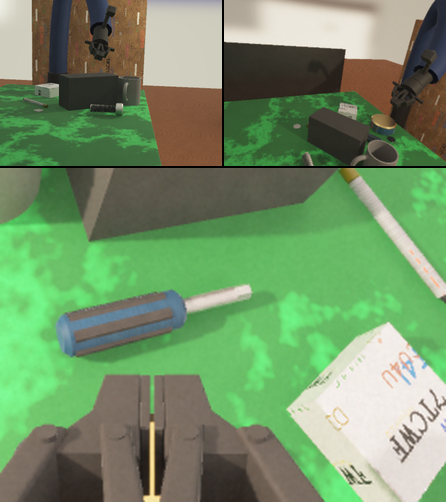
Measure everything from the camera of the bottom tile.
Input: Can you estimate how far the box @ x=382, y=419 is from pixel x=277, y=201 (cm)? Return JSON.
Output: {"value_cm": 14.0}
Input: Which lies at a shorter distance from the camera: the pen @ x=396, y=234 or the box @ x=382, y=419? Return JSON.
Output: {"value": "box"}
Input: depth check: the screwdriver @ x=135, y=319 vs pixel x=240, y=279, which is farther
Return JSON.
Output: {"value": "pixel x=240, y=279"}
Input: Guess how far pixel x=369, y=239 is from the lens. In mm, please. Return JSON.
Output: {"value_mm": 356}
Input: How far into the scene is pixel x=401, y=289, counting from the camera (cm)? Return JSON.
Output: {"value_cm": 35.3}
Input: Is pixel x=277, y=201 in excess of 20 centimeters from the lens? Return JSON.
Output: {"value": true}
